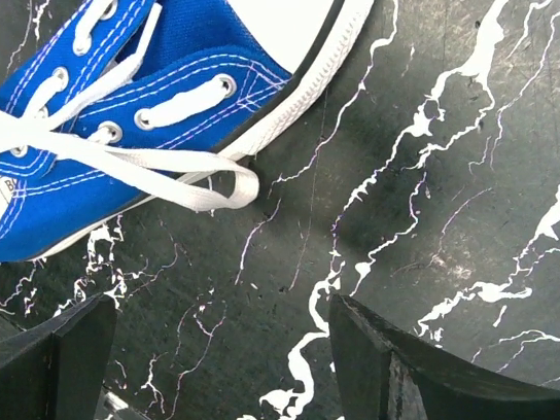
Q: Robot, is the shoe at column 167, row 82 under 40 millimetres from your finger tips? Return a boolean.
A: false
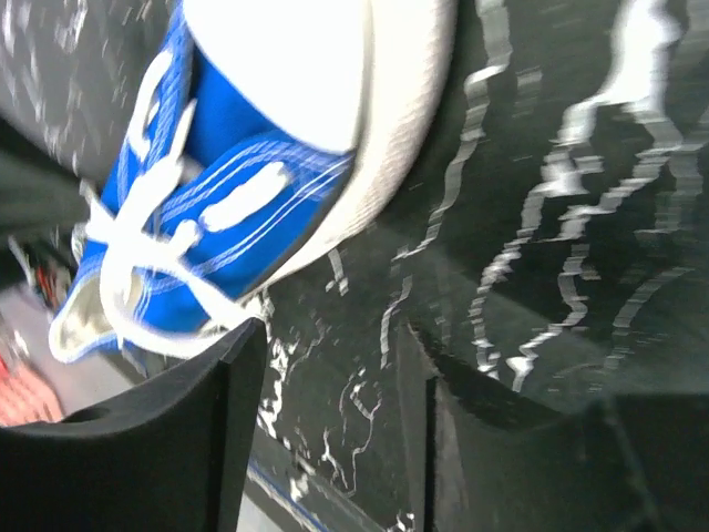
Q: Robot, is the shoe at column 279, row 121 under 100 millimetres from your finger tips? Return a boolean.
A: true
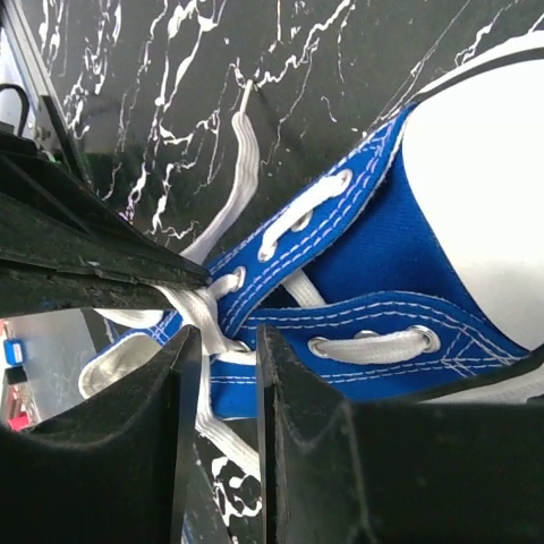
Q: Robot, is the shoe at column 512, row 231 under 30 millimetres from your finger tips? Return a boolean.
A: false
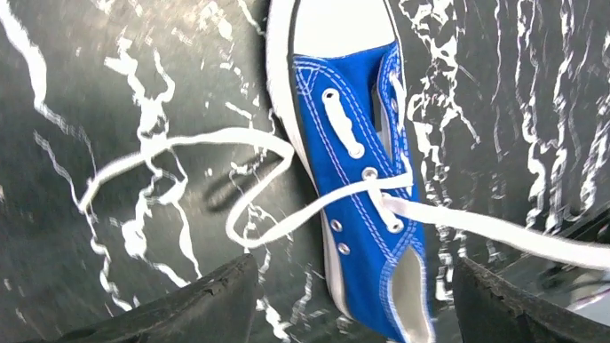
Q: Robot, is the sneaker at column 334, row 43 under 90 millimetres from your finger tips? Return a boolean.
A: false
